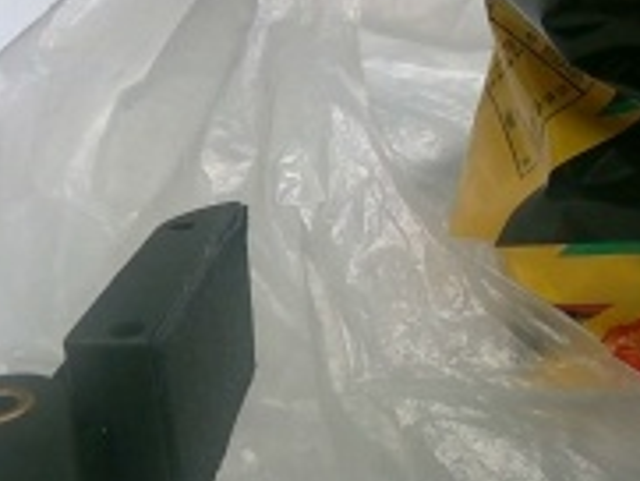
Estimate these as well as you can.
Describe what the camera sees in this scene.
A wrinkled, translucent plastic sheet or bag fills most of the view. A dark gripper part reaches in from the lower left, and a shiny yellow and black package with some green and red is at the right edge. The picture is somewhat blurry.
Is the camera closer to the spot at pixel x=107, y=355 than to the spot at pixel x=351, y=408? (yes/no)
yes
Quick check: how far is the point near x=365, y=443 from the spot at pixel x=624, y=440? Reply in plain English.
The spot at pixel x=624, y=440 lies at a distance from the point near x=365, y=443 of about 55 mm.
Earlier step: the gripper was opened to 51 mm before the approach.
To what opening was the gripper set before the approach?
51 mm
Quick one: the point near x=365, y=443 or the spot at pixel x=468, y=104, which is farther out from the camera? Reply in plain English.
Between the point near x=365, y=443 and the spot at pixel x=468, y=104, the one that lies farther from the camera is the spot at pixel x=468, y=104.
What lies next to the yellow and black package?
Wrinkled, translucent plastic lies next to it.
